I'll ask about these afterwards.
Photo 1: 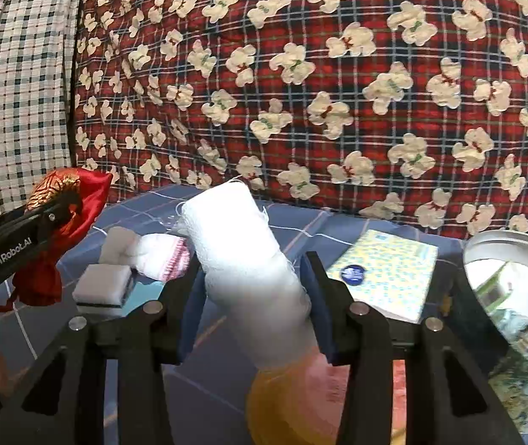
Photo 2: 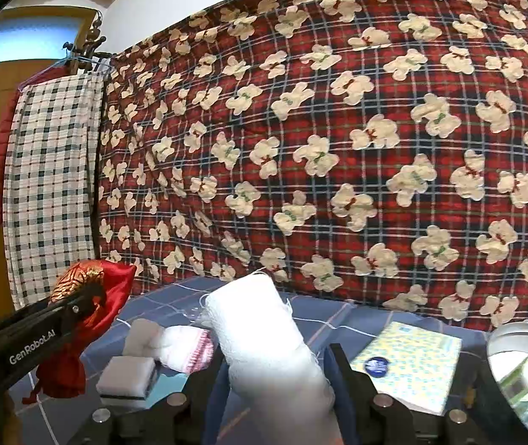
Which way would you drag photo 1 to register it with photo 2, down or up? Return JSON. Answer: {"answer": "down"}
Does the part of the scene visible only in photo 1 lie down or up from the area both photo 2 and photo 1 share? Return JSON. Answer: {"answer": "down"}
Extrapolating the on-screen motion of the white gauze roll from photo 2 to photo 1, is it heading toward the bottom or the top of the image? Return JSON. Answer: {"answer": "the top"}
